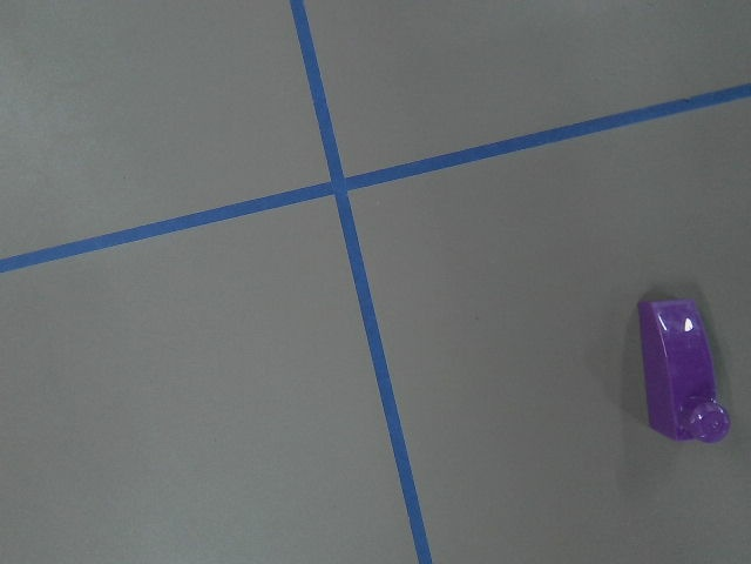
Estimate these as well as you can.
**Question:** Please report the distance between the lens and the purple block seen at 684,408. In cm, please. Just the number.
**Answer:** 36.5

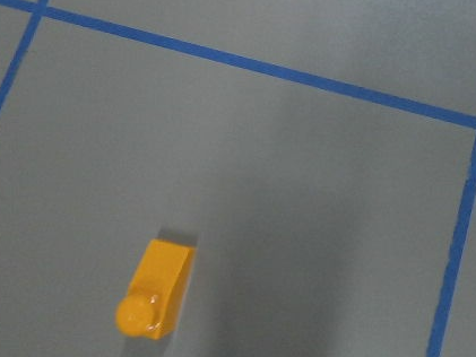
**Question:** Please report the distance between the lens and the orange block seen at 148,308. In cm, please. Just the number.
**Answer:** 35.3

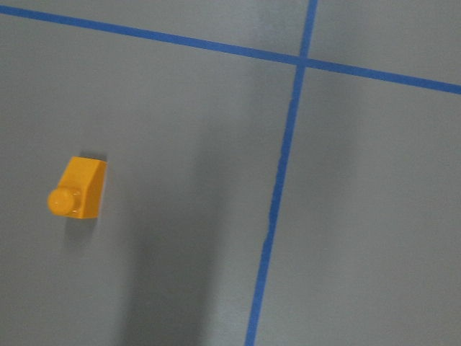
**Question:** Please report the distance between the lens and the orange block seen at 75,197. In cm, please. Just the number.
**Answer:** 32.7

